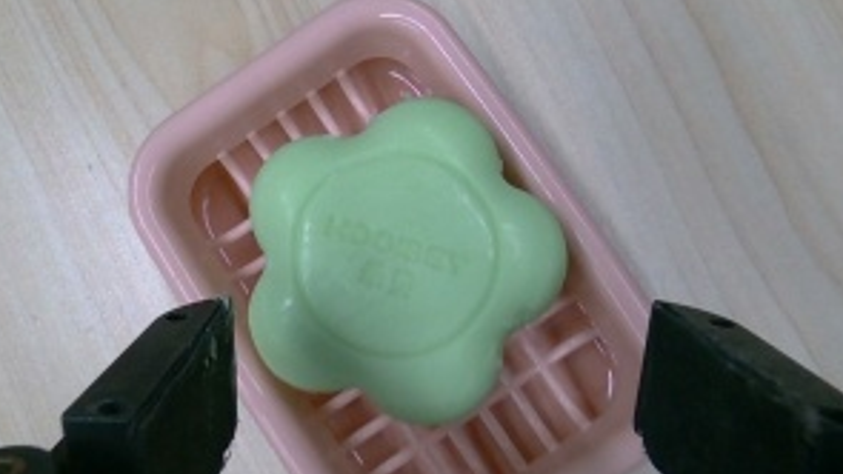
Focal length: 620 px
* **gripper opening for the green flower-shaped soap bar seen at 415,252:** 6cm.
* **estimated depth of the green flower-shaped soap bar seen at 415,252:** 12cm.
